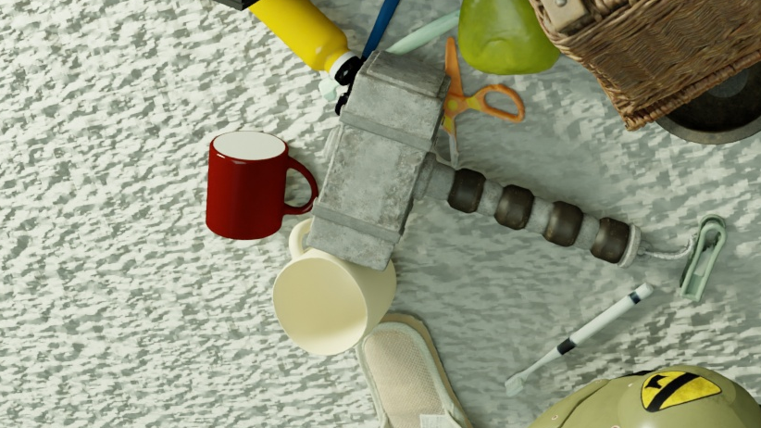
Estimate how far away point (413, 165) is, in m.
0.702
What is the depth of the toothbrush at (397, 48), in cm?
75.5
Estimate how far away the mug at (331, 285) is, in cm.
80.2
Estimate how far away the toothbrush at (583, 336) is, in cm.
79.7
